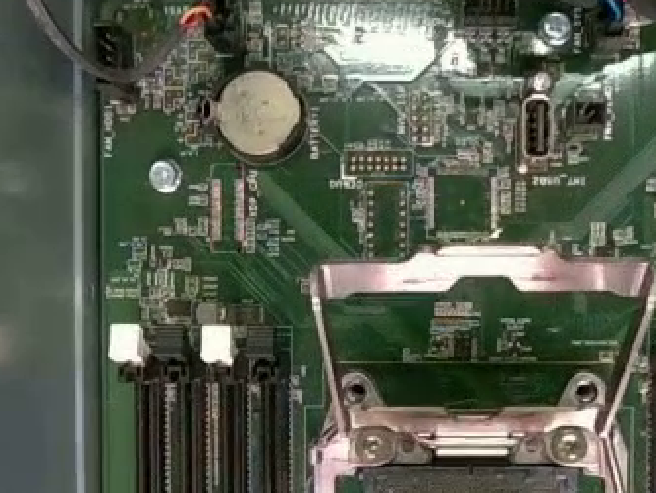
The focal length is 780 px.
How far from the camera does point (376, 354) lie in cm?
18.8

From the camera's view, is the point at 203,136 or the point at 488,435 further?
the point at 203,136

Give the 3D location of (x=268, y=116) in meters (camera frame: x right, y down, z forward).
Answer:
(-0.013, -0.030, 0.191)

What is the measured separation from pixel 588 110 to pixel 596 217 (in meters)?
0.025

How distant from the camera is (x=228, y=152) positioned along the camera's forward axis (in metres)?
0.196

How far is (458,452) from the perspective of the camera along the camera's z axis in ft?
0.570

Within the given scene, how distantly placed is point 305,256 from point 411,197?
0.030m

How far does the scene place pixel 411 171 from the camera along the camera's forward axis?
0.190 meters

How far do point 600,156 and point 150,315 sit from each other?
11.7cm

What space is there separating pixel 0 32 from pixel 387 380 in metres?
0.110

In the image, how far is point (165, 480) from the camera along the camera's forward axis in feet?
0.627

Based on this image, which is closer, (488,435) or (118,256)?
(488,435)

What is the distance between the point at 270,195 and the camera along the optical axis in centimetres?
19.5

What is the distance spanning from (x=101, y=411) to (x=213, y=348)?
0.039 m

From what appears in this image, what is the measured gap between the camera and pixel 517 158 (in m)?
0.186

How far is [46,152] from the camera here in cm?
18.2

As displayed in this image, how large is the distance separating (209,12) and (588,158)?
0.093m

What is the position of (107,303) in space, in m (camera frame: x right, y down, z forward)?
(-0.054, 0.014, 0.199)

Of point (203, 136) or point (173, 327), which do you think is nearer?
point (173, 327)

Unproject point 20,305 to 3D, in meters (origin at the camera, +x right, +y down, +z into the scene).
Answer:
(-0.063, 0.013, 0.169)

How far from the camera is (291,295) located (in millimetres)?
192
